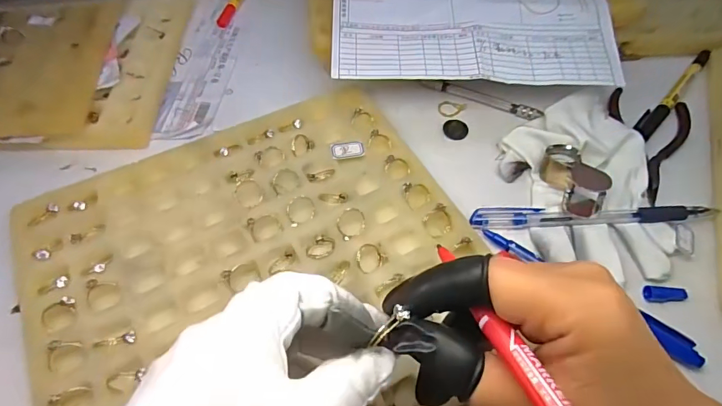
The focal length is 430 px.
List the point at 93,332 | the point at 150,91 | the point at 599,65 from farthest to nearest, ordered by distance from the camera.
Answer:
the point at 150,91
the point at 599,65
the point at 93,332

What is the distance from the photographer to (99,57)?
341 mm

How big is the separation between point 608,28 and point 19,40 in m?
0.450

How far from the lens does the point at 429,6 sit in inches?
13.06

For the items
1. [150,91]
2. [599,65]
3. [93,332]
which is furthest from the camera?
[150,91]

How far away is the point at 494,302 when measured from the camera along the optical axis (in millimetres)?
147

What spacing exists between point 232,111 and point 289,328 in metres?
0.246

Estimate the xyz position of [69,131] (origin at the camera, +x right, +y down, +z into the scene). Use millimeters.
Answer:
(-214, -53, 318)

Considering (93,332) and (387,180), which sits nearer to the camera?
(93,332)

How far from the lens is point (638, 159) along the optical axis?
30.6cm

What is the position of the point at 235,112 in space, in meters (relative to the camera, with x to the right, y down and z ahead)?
(-0.102, -0.073, 0.352)

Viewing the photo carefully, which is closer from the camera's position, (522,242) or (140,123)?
(522,242)

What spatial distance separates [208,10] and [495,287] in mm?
403

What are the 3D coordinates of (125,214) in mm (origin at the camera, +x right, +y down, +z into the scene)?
(-155, 8, 284)

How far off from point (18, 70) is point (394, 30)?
281mm

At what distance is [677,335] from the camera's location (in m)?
0.250

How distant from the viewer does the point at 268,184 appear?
0.969 feet

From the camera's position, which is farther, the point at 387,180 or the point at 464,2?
the point at 464,2

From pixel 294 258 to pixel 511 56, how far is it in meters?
0.210

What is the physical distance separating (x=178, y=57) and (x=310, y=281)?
12.21 inches

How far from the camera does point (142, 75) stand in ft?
1.163

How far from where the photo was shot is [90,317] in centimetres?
24.3

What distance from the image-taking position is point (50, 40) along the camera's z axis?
335mm
